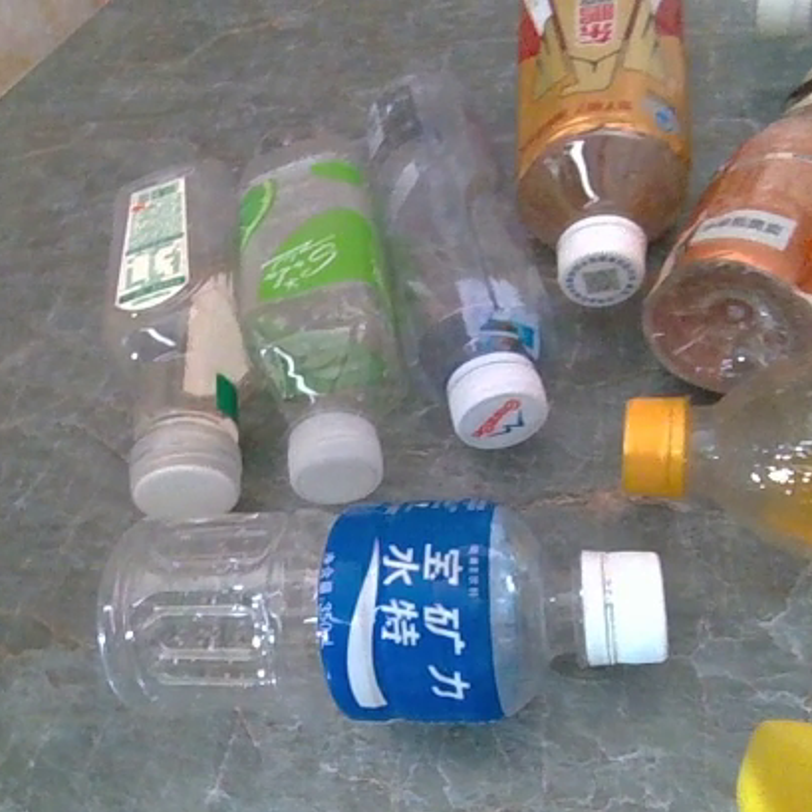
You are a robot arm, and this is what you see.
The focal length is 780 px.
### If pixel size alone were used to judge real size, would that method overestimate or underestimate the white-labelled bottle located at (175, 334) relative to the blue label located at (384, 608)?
Underestimate

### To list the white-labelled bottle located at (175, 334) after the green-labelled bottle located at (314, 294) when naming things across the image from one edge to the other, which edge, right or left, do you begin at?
Right

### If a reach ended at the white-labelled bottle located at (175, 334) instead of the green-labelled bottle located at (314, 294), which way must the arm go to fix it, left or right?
Right

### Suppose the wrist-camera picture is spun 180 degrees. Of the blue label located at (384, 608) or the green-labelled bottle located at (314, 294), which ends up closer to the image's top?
The blue label

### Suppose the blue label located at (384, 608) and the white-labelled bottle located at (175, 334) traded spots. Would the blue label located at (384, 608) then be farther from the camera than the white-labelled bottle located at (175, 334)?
Yes

